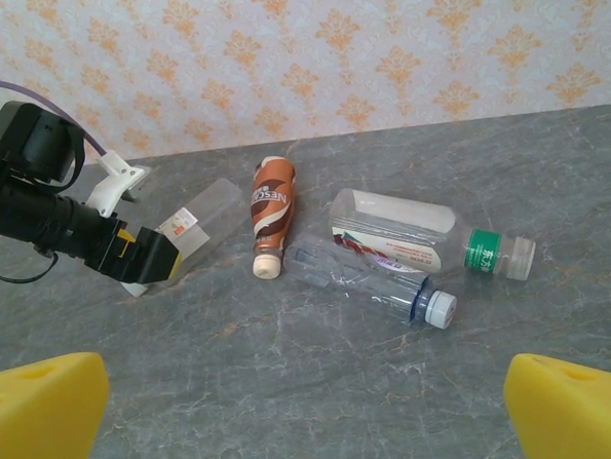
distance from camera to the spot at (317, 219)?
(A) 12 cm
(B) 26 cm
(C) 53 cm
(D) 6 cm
(C) 53 cm

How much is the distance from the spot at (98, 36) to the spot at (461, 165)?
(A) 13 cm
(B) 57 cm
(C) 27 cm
(B) 57 cm

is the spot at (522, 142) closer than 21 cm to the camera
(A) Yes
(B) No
(B) No

